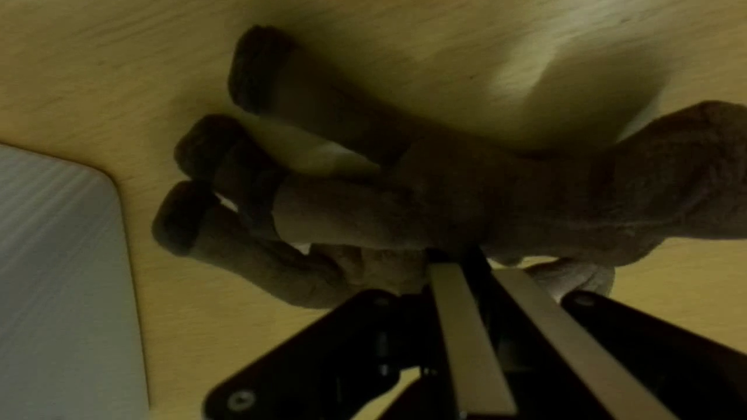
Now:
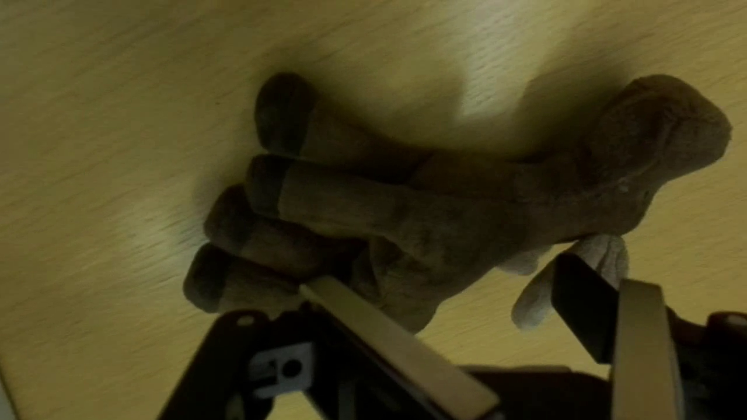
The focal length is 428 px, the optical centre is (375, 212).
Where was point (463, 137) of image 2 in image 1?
hidden
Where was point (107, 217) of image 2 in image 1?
hidden
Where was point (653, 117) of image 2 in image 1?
moved
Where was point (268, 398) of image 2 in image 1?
on the gripper
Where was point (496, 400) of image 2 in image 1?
on the gripper
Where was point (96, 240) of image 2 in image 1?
hidden
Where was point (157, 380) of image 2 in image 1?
[262, 327]
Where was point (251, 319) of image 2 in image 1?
on the gripper
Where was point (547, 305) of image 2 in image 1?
moved
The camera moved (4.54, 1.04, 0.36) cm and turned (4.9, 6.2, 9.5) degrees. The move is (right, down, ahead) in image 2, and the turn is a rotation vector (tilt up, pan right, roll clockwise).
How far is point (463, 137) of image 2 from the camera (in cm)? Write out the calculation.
Same point in image 1: hidden, so can't triangulate
Depth by eye: about 19.9 cm
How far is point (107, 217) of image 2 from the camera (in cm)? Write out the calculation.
Same point in image 1: hidden, so can't triangulate
Depth by eye: about 20.0 cm
